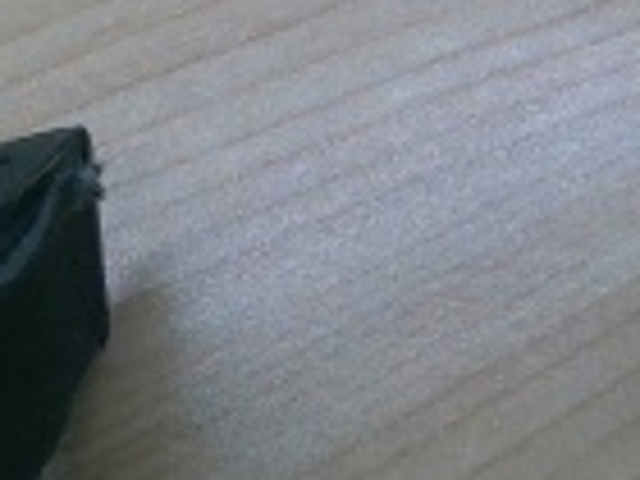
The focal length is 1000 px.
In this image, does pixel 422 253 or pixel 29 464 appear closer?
pixel 29 464

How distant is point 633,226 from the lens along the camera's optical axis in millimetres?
108

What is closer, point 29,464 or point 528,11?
point 29,464

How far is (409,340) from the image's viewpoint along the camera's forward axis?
0.344ft

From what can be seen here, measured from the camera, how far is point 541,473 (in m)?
0.099

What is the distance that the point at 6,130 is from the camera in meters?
0.116

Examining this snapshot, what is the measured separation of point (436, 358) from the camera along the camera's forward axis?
0.104 m

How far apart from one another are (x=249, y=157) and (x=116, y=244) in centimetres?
1.7

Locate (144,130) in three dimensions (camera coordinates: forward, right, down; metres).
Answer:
(0.115, -0.020, -0.013)

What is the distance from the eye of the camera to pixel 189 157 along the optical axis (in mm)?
114

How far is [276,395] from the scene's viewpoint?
103 millimetres

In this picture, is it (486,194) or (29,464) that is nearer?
(29,464)

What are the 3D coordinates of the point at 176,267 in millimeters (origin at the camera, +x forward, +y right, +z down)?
(109, -15, 3)

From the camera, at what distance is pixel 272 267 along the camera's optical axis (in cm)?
10.8

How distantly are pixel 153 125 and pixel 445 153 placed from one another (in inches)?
1.33

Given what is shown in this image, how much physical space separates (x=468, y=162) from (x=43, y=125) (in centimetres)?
4.9

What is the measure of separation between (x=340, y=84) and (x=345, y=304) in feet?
0.088

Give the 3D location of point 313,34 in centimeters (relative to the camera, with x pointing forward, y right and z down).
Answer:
(11.9, -0.1, -2.5)

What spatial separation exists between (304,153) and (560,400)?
0.039 meters

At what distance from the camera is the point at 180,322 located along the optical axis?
106mm

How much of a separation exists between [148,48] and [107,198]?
2.0cm
